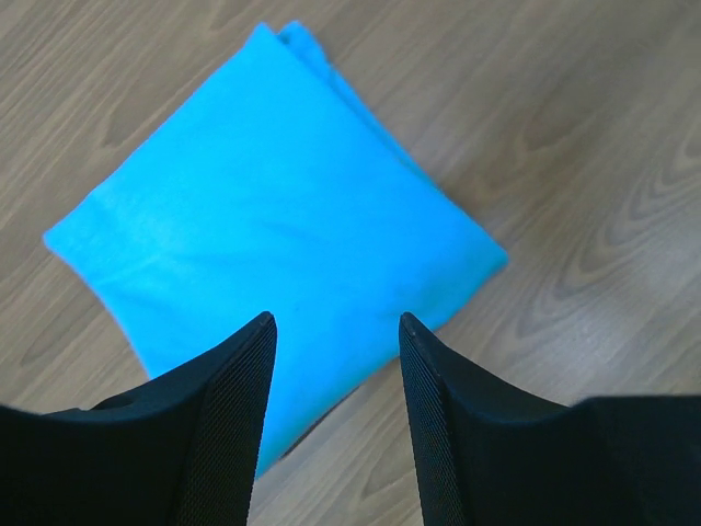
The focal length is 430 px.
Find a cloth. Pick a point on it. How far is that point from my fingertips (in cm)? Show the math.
Where the fingertips would meet: pixel (334, 322), depth ≈ 14.9 cm
Cloth: pixel (271, 197), depth ≈ 24.7 cm
Forward = object depth - fingertip depth = 24.7 - 14.9 = 9.8 cm
Right of the fingertips ≈ -4.1 cm
Down from the fingertips ≈ -5.9 cm
Total distance = √(forward² + right² + down²) = √(9.8² + (-4.1)² + (-5.9)²) = 12.2 cm
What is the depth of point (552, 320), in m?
0.237
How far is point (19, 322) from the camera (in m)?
0.286
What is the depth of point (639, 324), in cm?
23.0
